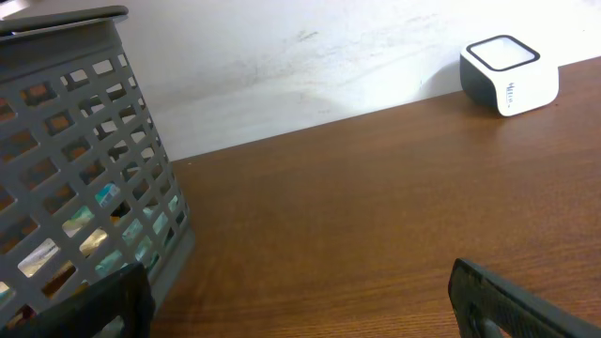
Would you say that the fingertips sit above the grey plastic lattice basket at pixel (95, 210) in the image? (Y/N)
N.

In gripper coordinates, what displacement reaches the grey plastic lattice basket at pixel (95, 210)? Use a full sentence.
In the end effector's own frame, reaching the grey plastic lattice basket at pixel (95, 210) takes a move of 17.7 cm to the left, 7.4 cm down and 14.7 cm forward.

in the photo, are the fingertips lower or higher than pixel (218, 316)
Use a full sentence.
In the photo, the fingertips appear higher than pixel (218, 316).

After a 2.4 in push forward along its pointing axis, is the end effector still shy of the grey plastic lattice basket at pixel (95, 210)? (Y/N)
Y

